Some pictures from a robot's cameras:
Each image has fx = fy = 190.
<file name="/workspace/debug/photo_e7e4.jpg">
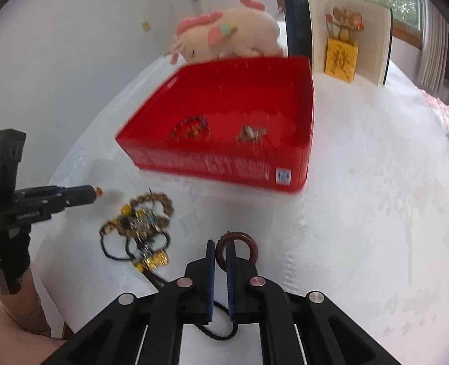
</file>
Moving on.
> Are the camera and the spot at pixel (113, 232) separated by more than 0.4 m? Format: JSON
{"result": false}
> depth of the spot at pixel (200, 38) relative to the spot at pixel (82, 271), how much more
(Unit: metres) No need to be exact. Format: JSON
{"result_m": 0.18}
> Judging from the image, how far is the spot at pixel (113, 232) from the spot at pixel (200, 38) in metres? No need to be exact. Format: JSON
{"result_m": 0.47}
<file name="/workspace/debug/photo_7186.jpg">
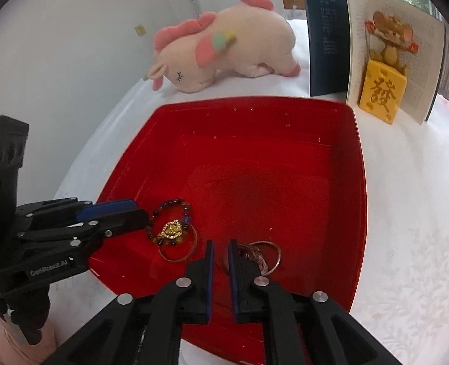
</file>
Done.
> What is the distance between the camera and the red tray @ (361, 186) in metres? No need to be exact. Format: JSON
{"result_m": 0.11}
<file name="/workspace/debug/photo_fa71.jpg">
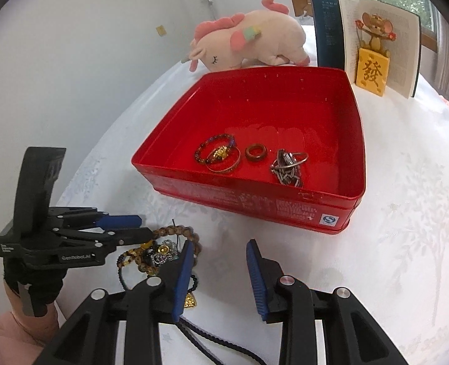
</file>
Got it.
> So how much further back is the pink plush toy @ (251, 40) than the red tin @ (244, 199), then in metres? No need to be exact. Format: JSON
{"result_m": 0.16}
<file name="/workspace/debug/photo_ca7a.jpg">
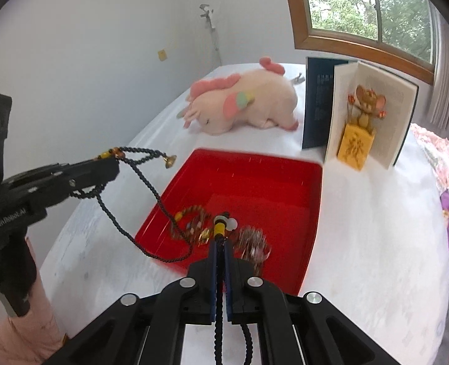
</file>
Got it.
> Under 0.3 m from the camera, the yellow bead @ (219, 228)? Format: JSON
{"result": true}
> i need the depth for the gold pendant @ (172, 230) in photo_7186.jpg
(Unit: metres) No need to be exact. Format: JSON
{"result_m": 0.20}
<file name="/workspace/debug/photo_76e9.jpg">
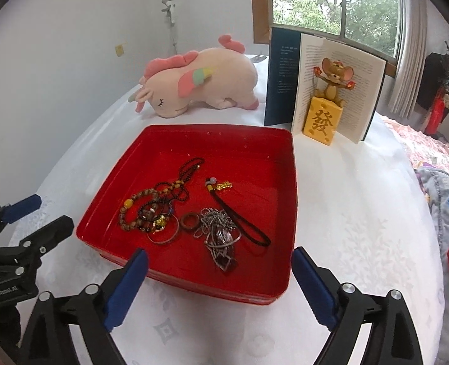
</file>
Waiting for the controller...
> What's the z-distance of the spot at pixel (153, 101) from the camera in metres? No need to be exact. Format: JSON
{"result_m": 0.40}
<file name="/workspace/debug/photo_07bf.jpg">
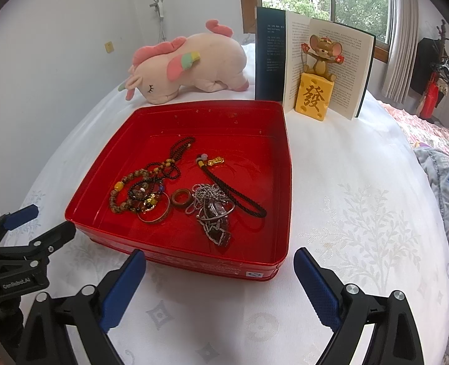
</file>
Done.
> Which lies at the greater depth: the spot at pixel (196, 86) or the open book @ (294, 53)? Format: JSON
{"result": "spot at pixel (196, 86)"}
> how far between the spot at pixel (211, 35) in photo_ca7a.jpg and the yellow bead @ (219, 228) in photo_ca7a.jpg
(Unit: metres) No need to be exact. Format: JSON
{"result_m": 1.90}
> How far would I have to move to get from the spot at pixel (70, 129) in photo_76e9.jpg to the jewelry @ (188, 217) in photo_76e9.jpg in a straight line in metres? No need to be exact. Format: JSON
{"result_m": 1.19}
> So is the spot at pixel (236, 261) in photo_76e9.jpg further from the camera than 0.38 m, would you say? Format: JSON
{"result": false}
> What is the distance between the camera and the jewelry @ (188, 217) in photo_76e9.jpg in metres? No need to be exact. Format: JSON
{"result_m": 0.26}
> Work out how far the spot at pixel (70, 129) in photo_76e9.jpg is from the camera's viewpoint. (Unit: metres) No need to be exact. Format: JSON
{"result_m": 0.88}
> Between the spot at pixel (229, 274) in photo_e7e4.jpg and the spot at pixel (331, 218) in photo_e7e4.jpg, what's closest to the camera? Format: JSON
{"result": "spot at pixel (229, 274) in photo_e7e4.jpg"}
